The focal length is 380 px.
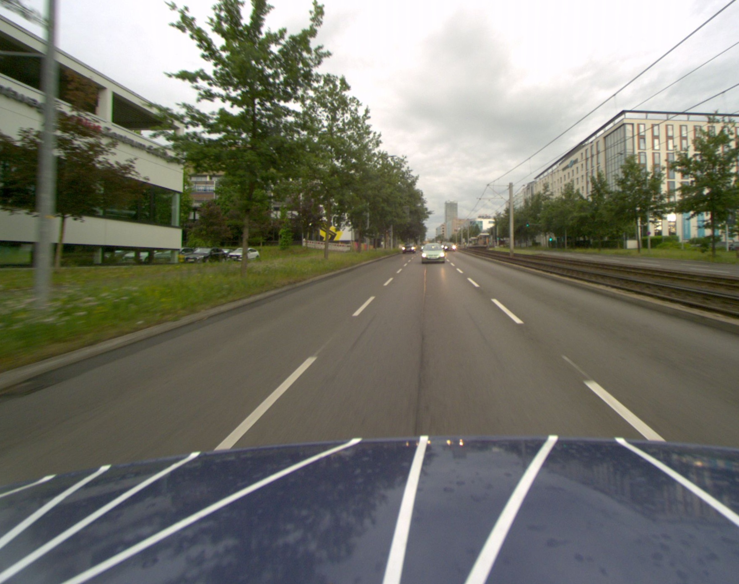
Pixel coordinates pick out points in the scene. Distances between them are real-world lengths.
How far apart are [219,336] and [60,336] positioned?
2.23 meters

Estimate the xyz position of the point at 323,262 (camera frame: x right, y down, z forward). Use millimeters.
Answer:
(-2500, -1810, 23267)

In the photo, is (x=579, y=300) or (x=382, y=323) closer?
(x=382, y=323)

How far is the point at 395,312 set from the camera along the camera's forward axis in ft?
30.8

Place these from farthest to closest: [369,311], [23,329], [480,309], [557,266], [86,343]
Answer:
[557,266] → [369,311] → [480,309] → [86,343] → [23,329]

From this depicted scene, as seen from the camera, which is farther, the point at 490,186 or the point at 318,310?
the point at 490,186

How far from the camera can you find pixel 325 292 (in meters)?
13.7

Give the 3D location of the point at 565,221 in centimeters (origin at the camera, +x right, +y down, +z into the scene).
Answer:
(3527, -1235, 6286)

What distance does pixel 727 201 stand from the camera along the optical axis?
25082mm

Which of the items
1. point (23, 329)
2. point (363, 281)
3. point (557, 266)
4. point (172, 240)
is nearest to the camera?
point (23, 329)

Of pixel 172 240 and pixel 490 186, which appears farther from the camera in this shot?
pixel 490 186

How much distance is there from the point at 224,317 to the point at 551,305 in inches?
313

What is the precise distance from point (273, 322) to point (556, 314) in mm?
6227

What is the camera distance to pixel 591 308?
27.5ft

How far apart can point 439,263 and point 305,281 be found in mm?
13517

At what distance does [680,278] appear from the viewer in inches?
570

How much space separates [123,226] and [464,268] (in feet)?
64.6

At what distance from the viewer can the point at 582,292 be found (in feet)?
35.0

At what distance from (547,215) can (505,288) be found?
211 feet

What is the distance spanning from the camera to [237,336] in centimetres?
785

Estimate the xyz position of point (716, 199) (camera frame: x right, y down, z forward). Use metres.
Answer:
(28.66, -7.46, 26.93)

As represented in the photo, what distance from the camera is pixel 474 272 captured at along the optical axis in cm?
1885

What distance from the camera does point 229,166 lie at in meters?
15.2
